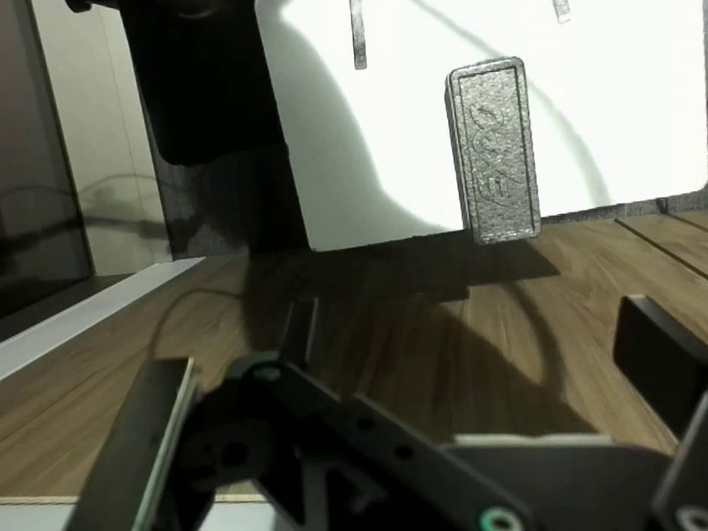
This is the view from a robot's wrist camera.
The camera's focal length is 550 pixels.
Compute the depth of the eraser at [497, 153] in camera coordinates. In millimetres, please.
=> Around 407 mm
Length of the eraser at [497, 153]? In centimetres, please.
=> Around 13.2 cm
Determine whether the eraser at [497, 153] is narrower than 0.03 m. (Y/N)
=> N
